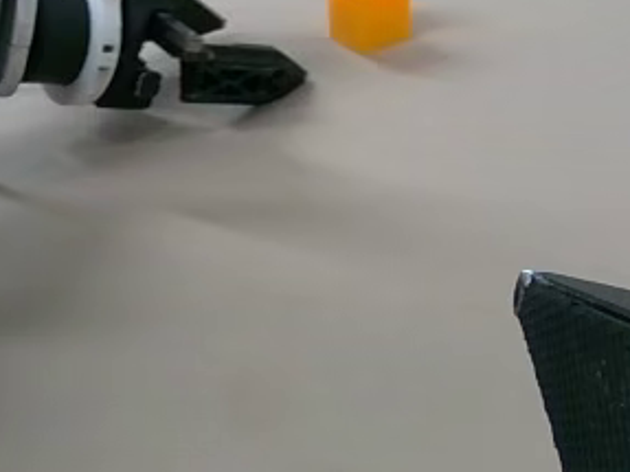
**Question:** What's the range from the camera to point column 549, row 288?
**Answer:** 10.0 cm.

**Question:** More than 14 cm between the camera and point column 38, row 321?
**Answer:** Yes.

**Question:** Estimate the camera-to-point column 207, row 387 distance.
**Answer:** 29.8 cm.

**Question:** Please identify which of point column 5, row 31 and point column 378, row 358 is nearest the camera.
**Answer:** Point column 378, row 358.

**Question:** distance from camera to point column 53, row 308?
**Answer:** 33.8 cm.

